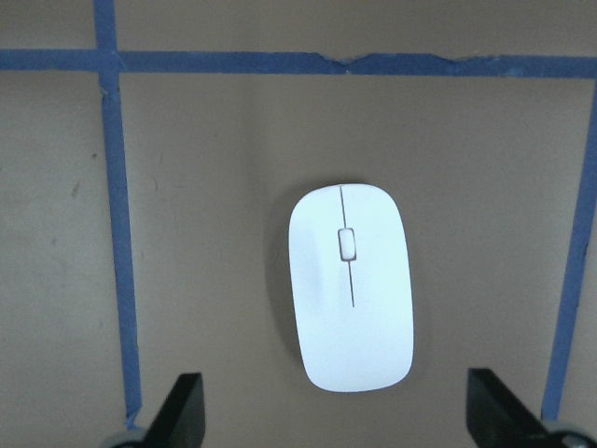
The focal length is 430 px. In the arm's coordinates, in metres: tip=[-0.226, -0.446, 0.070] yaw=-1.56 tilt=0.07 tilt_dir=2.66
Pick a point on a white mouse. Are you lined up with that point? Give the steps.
White mouse: pixel (350, 299)
Going straight down, the gripper lands at: (328, 321)
Offset right in the image ≈ 0.011 m
Offset up in the image ≈ 0.012 m
Image right, in the arm's axes = (cos(yaw), sin(yaw)) = (cos(-1.56), sin(-1.56)) = (0.011, -1.000)
Image up, in the arm's axes = (-sin(yaw), cos(yaw)) = (1.000, 0.011)
Move = offset right × image right + offset up × image up = 0.011 × (0.011, -1.000) + 0.012 × (1.000, 0.011) = (0.012, -0.011) m
Target = tip + move = (-0.226, -0.446) + (0.012, -0.011) = (-0.214, -0.457) m
Length of the move = √(0.012² + (-0.011)²) = 0.016 m
Lined up (within 0.02 m)? 0.016 < 0.02, so yes
